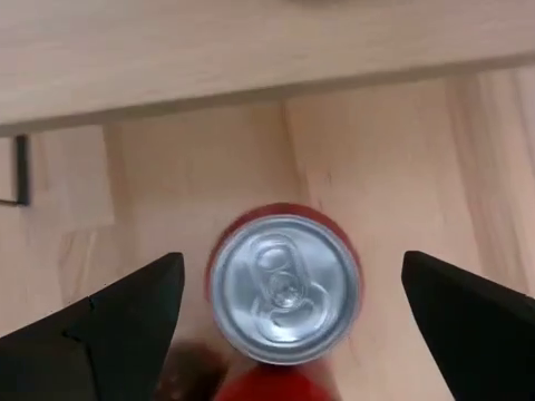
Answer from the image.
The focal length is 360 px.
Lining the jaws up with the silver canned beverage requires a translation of 0.5 centimeters right and 1.8 centimeters down.
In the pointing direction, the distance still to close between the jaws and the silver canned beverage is 2.1 centimeters.
